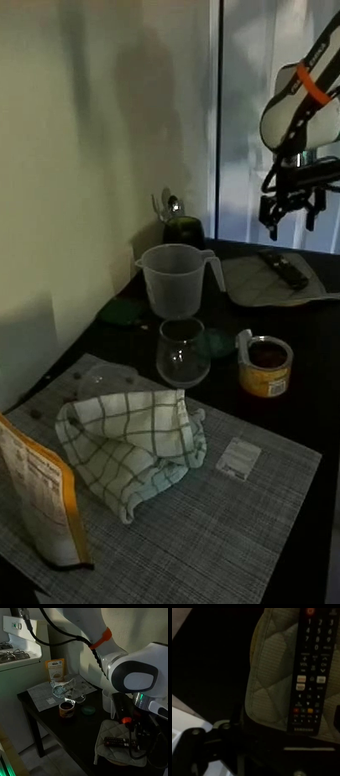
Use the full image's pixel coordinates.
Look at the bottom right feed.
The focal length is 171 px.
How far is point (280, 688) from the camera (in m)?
0.236
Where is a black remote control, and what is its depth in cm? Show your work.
Position in the image: (313, 671)
Edge pixels: (293, 667), (329, 673)
Size in pixels = √((329 - 293)² + (673 - 667)²) = 36 px
Real size ≈ 4.2 cm
Depth = focal length × real size / size in pixels = 171 × 4.2 / 36 = 20.0 cm
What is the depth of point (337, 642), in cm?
21.1
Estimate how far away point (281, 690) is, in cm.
23.6
